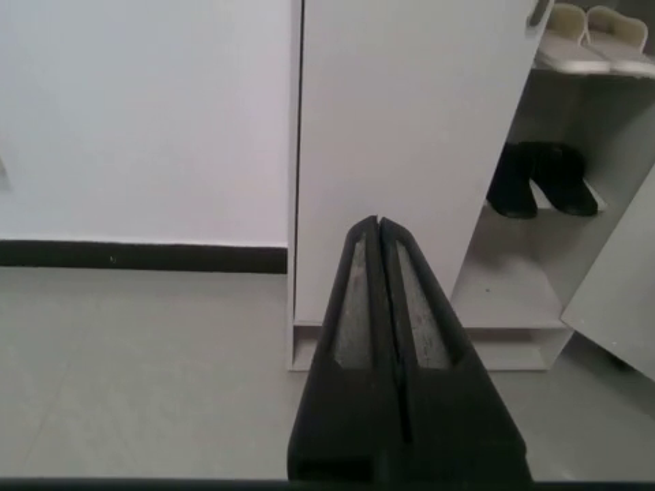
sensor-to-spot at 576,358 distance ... 99.9cm
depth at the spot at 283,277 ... 109.9cm
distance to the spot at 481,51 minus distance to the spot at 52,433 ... -29.1cm
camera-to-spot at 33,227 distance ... 101.8cm
